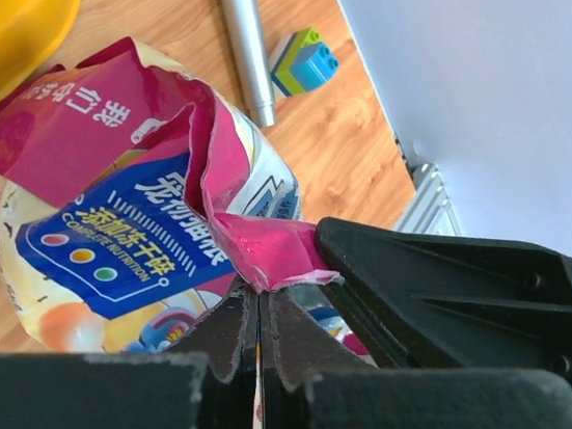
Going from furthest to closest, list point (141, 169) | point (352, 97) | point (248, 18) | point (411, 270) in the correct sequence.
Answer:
point (352, 97), point (248, 18), point (141, 169), point (411, 270)

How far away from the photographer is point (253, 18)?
1.410ft

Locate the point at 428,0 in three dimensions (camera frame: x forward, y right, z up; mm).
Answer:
(576, 179, 271)

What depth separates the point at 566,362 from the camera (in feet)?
0.420

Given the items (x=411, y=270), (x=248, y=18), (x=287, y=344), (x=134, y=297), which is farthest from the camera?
(x=248, y=18)

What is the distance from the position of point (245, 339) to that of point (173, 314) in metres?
0.165

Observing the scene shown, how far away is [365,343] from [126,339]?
152mm

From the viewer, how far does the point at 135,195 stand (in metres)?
0.187

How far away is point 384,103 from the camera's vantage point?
71.6 cm

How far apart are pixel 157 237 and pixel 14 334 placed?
0.194 metres

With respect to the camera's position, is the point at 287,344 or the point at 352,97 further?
the point at 352,97

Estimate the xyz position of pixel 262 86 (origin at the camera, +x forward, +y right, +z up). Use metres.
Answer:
(0.447, -0.024, 0.127)

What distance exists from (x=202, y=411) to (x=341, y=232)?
11.5 centimetres

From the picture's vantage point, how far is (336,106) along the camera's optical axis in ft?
1.874

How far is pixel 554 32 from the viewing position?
1.726 feet

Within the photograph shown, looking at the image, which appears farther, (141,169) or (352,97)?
(352,97)

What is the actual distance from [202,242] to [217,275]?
0.025 meters

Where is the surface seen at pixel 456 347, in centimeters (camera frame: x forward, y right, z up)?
(12.6, 4.7, -3.7)

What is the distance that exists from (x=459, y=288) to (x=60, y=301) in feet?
0.647

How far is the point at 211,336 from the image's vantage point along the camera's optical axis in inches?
3.34

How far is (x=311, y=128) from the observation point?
53.9 centimetres

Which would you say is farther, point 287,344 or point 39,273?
point 39,273

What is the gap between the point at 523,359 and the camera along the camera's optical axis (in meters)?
0.131
